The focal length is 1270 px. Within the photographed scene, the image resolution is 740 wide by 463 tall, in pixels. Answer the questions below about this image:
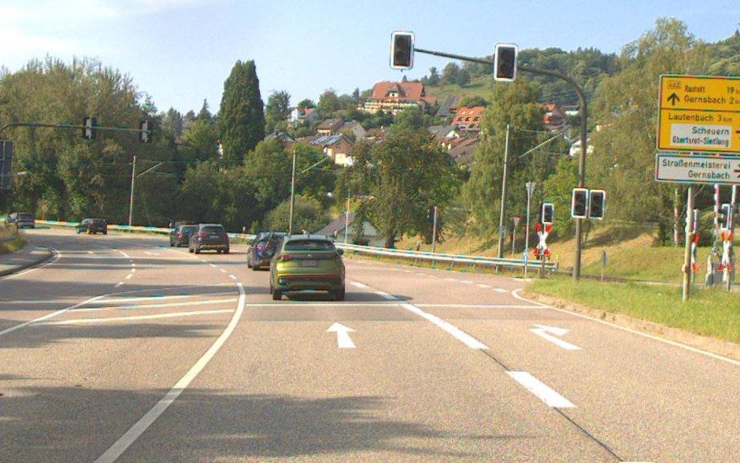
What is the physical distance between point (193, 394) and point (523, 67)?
81.9 feet

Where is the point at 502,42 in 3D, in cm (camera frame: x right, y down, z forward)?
(369, -501, 3533)

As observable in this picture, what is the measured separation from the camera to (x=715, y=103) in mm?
26001

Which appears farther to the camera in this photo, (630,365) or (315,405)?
(630,365)

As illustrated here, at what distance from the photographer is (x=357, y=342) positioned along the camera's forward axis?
17900mm

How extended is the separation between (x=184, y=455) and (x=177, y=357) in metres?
7.02

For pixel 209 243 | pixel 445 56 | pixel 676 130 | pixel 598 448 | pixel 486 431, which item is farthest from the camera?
pixel 209 243

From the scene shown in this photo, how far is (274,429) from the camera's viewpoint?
9.91m

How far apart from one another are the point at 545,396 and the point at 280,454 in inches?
160

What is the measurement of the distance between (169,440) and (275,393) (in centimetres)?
311

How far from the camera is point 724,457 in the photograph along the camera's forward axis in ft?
29.4

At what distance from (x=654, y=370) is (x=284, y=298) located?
15687 mm

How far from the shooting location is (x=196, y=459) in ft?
28.4

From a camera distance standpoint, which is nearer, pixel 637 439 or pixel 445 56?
pixel 637 439

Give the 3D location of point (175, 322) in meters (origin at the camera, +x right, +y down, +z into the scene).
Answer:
(-3.32, 1.48, 21.83)

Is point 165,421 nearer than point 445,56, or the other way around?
point 165,421

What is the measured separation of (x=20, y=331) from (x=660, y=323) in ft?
33.7

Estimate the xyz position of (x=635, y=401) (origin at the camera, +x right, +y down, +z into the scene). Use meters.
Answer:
(2.51, 1.53, 11.93)

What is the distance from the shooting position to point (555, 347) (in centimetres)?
1758

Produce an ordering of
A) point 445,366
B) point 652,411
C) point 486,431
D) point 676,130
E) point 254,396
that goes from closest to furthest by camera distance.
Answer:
1. point 486,431
2. point 652,411
3. point 254,396
4. point 445,366
5. point 676,130

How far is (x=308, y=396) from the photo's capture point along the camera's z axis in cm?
1201

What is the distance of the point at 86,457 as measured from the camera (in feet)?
28.3

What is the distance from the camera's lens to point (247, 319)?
22.9m
